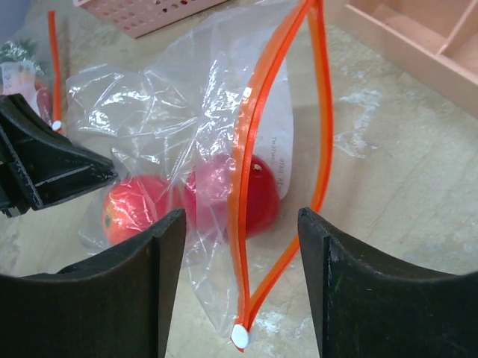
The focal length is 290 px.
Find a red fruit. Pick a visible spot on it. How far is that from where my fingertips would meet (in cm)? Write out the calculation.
Where the fingertips would meet: pixel (241, 214), depth ≈ 15.0 cm
Red fruit: pixel (142, 199), depth ≈ 26.2 cm
Ahead = object depth - fingertip depth = 26.2 - 15.0 = 11.2 cm
Right of the fingertips ≈ -9.0 cm
Down from the fingertips ≈ -0.1 cm
Straight-line distance = sqrt(ahead^2 + right^2 + down^2) = sqrt(11.2^2 + (-9.0)^2 + (-0.1)^2) = 14.4 cm
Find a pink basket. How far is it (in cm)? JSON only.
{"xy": [137, 18], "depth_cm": 37.8}
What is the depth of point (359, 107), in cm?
24.5
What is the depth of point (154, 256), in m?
0.099
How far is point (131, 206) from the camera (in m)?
0.260
